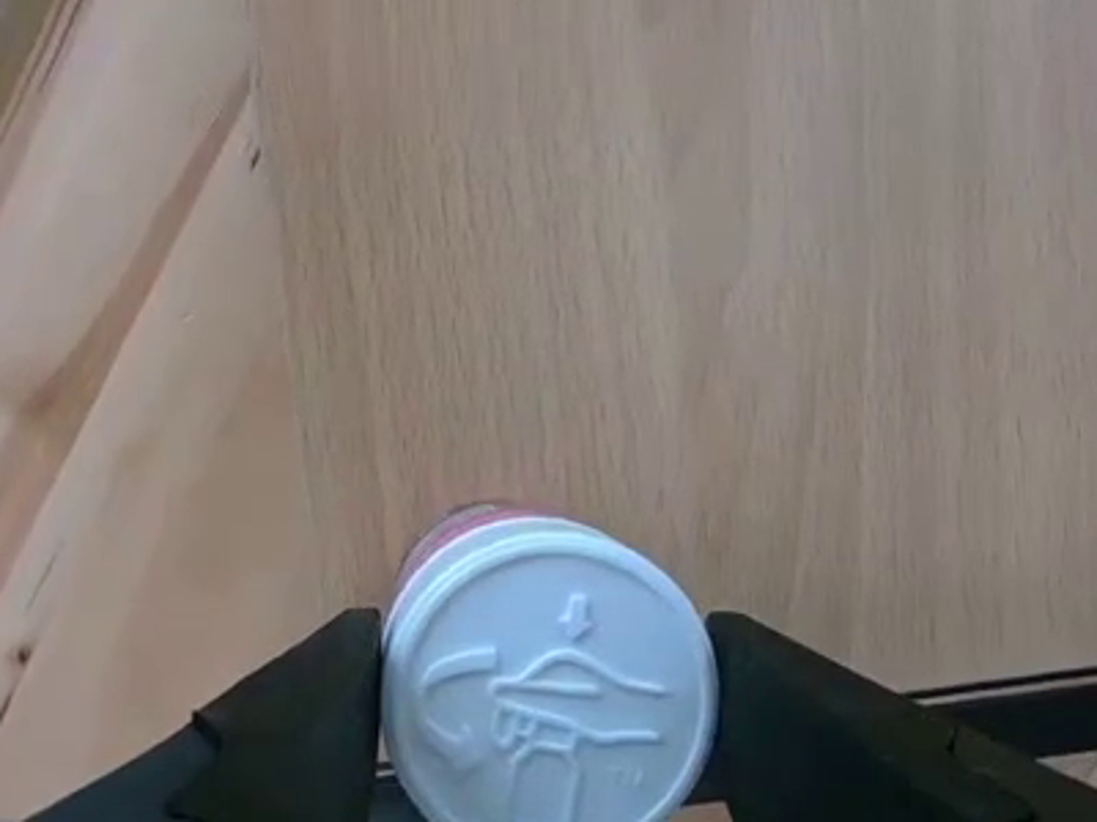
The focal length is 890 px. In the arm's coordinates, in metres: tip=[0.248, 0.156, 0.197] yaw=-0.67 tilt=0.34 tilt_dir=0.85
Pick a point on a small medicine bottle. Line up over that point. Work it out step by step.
Small medicine bottle: pixel (547, 705)
Where the gripper would land: (559, 655)
Gap right in the image ≈ -0.002 m
Gap up in the image ≈ -0.002 m
Image right, in the arm's axes = (cos(yaw), sin(yaw)) = (cos(-0.67), sin(-0.67)) = (0.784, -0.621)
Image up, in the arm's axes = (-sin(yaw), cos(yaw)) = (0.621, 0.784)
Move = gap right * image right + gap up * image up = -0.002 * (0.784, -0.621) + (-0.002) * (0.621, 0.784) = (-0.003, 0.000) m
New position = tip + move = (0.248, 0.156) + (-0.003, 0.000) = (0.245, 0.156) m
Length of the move = sqrt((-0.003)^2 + 0.000^2) = 0.003 m
Lined up to begin with (within 0.02 m)? 0.003 < 0.02, so yes
